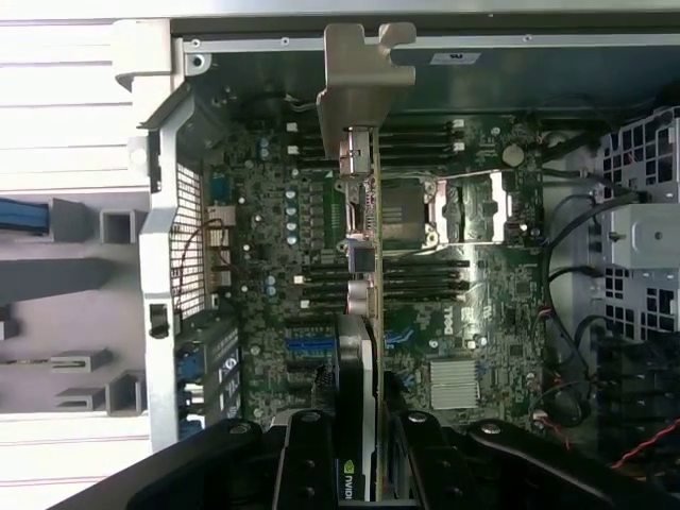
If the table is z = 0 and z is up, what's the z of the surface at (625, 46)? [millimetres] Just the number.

158

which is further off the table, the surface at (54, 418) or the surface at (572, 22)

surface at (572, 22)

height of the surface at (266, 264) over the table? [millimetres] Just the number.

16

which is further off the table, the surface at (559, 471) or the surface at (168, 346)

surface at (559, 471)

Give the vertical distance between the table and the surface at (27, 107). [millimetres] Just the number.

0

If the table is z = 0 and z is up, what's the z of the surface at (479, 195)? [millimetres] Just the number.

16

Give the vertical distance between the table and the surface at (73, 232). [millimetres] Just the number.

15

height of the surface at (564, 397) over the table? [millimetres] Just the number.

19

